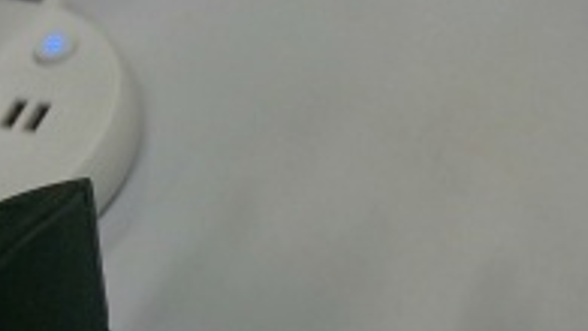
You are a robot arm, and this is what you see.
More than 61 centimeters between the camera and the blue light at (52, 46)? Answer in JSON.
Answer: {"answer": false}
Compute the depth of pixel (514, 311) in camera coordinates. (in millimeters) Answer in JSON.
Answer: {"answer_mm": 202}
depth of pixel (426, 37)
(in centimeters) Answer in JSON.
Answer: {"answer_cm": 28.5}
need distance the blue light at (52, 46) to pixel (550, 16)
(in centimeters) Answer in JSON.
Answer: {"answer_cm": 20.9}
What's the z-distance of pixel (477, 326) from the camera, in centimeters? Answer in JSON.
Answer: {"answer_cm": 20.0}
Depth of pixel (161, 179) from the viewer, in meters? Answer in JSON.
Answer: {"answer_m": 0.246}
